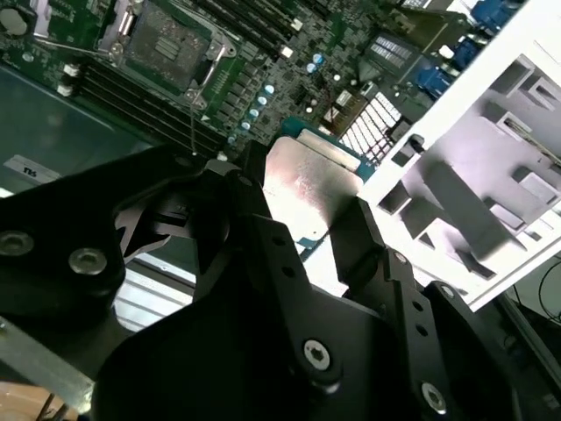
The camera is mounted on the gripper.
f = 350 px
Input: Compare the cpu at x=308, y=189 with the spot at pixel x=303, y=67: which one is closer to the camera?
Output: The cpu at x=308, y=189, I think.
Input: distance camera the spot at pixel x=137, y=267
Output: 9.3 in.
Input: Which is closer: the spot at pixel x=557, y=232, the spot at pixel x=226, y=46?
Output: The spot at pixel x=226, y=46 is the nearer one.
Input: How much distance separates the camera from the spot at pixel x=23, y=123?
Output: 10.6 in or so.
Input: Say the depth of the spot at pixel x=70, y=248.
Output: 2.6 in, roughly.
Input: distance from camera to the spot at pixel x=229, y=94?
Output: 12.4 in, roughly.
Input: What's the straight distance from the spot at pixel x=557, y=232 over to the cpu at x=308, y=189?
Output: They're about 17.5 in apart.
